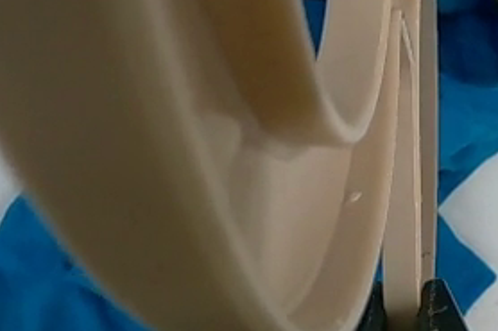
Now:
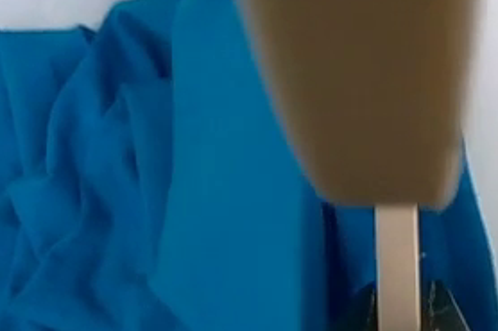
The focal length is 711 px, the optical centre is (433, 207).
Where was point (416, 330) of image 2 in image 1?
on the gripper
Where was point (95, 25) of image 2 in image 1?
hidden
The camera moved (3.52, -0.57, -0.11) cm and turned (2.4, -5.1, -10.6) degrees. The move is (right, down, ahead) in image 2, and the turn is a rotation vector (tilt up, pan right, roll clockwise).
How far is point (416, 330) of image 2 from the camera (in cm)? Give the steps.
Match in image 1: it moves with the camera, so can't triangulate
Depth by eye ≈ 11.2 cm
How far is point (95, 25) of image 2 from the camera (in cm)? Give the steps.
Match in image 1: hidden, so can't triangulate
Depth by eye ≈ 31.7 cm
